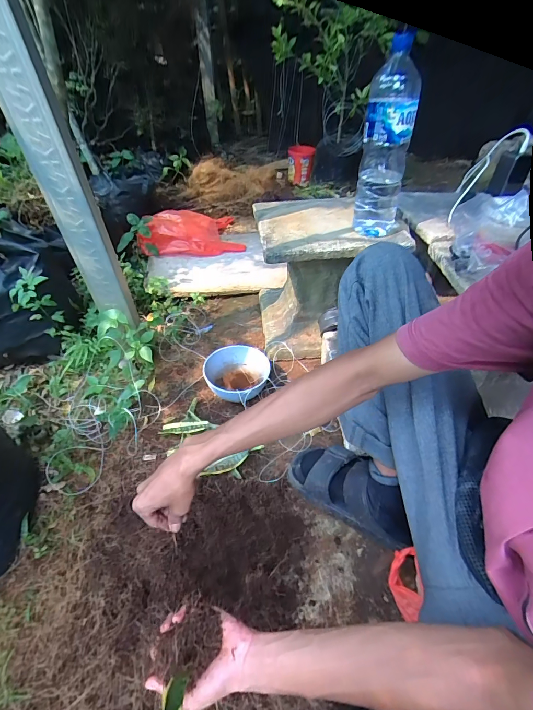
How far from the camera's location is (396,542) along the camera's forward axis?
0.56 m

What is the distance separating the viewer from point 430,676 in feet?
0.96

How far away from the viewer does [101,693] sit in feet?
1.49

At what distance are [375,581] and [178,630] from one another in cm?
32.2

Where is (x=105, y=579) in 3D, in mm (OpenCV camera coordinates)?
(-233, 326, 512)

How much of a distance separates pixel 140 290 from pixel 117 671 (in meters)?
0.92

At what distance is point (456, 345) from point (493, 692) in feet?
0.87

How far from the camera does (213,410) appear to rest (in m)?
0.78

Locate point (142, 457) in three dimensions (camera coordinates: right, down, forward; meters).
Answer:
(-0.246, 0.203, 0.701)

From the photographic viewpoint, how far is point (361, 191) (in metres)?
0.72

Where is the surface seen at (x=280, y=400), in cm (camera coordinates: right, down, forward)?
(1.7, 5.3, 41.1)

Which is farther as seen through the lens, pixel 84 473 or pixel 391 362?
pixel 84 473

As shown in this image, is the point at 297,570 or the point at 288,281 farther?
the point at 288,281

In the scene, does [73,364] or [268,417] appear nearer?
[268,417]

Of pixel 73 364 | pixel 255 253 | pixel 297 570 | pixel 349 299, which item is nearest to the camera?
pixel 349 299

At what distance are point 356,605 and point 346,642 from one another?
0.22 metres

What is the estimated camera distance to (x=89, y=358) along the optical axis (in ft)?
2.82

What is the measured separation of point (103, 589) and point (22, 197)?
128.1 cm

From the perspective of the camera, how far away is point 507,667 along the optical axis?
268 millimetres

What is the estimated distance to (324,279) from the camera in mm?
831

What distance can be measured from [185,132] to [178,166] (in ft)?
1.14

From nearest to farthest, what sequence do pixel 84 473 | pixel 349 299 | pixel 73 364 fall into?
pixel 349 299
pixel 84 473
pixel 73 364

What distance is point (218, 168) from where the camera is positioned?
162.9cm
